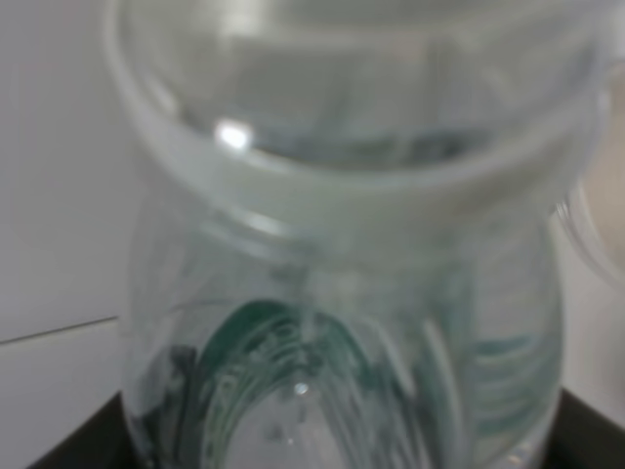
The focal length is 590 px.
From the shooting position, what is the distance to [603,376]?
0.312 metres

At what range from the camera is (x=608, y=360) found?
0.996ft

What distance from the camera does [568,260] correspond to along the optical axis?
1.055 ft

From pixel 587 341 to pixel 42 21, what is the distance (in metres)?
0.301

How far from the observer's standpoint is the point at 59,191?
259mm

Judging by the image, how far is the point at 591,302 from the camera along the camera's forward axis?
31.0 cm

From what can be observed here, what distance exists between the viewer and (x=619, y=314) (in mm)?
289

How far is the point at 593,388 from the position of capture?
32.2cm

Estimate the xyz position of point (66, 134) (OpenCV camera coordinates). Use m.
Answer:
(-0.103, -0.041, 0.253)

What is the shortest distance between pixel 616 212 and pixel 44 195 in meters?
0.256

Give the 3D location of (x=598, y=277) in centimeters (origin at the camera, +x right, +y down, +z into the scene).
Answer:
(14.4, 2.4, 30.0)

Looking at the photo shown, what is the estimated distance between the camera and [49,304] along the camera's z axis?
0.275 m
